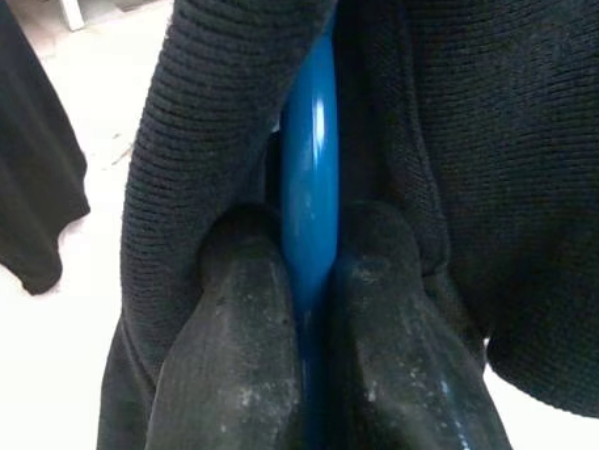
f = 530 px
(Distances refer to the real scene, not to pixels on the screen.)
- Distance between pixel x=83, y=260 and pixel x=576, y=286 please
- Around 902 millimeters, point to point.
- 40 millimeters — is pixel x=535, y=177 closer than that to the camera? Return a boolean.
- False
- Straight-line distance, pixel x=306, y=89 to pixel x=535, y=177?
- ~41 millimeters
